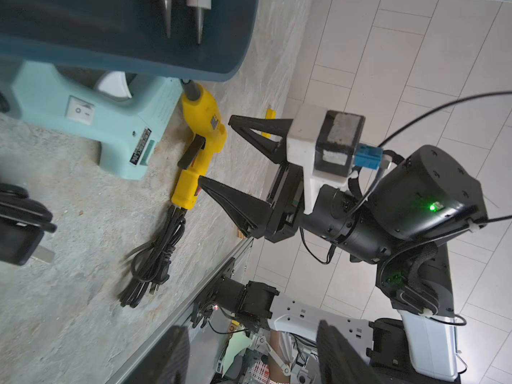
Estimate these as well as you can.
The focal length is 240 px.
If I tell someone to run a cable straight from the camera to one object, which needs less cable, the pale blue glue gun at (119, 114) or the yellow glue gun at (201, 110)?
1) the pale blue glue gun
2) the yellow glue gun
1
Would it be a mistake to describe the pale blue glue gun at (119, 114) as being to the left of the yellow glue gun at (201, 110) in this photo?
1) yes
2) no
2
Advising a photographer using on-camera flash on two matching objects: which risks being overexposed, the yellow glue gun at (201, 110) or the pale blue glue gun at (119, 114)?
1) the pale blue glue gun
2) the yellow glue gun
1
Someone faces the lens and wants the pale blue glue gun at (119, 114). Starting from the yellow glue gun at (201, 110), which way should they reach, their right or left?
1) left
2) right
2
